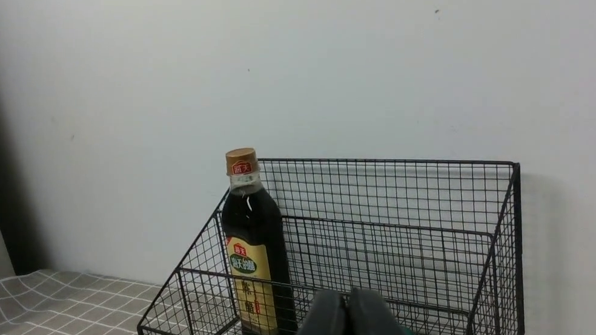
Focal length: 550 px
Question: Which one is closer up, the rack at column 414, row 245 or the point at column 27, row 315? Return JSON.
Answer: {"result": "rack at column 414, row 245"}

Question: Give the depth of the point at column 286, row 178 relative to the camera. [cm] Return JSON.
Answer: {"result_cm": 66.9}

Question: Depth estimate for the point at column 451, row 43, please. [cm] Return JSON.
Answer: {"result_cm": 51.6}

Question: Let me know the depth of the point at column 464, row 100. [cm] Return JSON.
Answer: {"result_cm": 53.0}

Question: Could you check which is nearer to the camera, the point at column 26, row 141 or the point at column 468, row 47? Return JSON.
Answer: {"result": "point at column 468, row 47"}

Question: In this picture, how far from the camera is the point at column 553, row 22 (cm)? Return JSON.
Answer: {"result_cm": 46.7}

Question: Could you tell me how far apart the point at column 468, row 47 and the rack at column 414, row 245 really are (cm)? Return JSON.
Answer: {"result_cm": 22.2}

